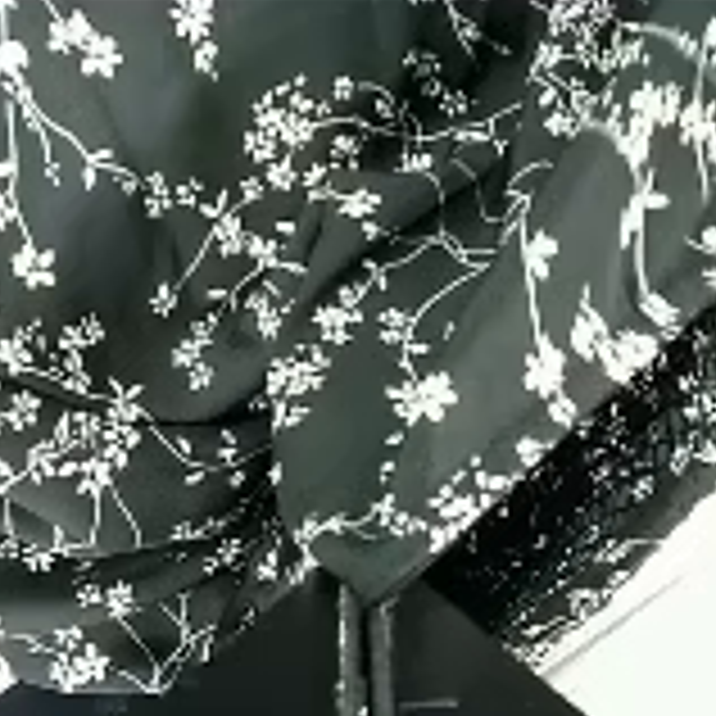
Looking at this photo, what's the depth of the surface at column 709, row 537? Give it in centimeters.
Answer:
38.4
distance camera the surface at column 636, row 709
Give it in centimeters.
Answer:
38.1
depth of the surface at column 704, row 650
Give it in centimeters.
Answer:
38.5
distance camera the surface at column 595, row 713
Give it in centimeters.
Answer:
37.6
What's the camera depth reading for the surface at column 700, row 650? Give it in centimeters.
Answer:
38.4
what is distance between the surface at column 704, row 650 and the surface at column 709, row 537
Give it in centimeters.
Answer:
4.1
